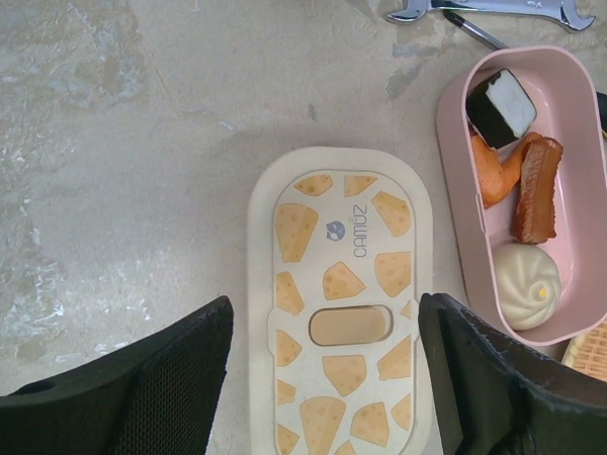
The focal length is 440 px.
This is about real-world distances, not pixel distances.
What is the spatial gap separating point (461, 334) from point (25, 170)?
245 millimetres

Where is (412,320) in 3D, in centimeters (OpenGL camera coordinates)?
(6.0, -5.1, -23.4)

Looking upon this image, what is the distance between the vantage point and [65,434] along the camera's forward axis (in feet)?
0.217

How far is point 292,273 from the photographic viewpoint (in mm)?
223

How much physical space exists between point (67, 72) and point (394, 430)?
26.7 centimetres

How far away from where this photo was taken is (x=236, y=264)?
0.272 meters

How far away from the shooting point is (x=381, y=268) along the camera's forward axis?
232mm

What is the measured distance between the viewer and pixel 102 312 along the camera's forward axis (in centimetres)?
26.1

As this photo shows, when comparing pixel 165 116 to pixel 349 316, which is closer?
pixel 349 316

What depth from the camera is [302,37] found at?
274mm

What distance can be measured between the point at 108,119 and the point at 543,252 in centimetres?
28.2

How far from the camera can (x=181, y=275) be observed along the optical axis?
0.267 meters

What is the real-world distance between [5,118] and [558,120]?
0.343 metres

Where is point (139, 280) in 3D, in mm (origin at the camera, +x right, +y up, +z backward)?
(-94, -31, -263)

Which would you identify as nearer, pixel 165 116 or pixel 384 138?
pixel 165 116

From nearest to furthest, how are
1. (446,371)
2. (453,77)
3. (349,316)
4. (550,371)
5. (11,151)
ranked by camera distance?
(550,371) < (446,371) < (349,316) < (11,151) < (453,77)

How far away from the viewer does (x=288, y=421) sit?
22.4 centimetres

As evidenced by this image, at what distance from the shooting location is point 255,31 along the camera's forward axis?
0.884 feet

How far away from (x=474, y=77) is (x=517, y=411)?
241mm

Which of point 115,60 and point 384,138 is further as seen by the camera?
point 384,138

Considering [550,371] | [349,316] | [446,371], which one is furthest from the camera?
[349,316]

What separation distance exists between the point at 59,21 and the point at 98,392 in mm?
247

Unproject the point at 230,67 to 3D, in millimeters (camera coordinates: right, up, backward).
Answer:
(-43, 96, -268)
